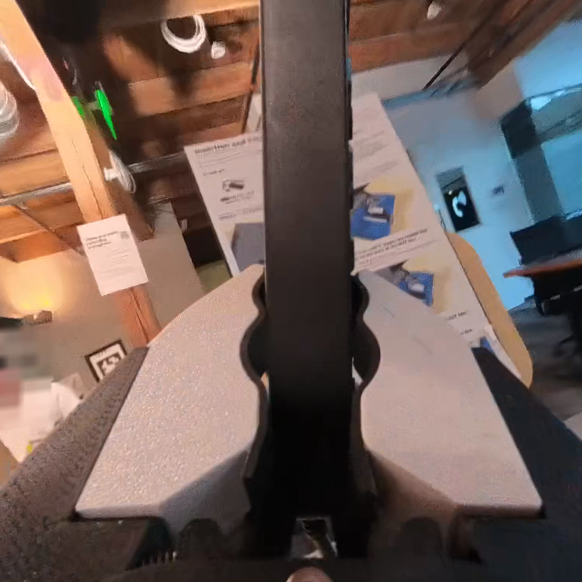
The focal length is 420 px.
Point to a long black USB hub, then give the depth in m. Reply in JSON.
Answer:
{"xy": [301, 73], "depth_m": 0.102}

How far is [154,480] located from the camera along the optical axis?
67 millimetres

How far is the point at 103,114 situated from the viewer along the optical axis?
3.53 metres

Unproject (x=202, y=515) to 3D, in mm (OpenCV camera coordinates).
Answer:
(-13, 35, 65)

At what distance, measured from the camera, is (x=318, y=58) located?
0.10 meters

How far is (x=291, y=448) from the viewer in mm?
103

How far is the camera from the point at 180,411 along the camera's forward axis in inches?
3.10

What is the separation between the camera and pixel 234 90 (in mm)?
4257

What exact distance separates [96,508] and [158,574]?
1.8 centimetres

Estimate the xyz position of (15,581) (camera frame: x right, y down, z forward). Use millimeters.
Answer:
(-35, 37, 55)

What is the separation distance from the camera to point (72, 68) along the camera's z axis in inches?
115.17

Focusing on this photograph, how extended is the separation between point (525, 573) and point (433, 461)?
0.02 m

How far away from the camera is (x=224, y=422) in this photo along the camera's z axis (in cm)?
7.6
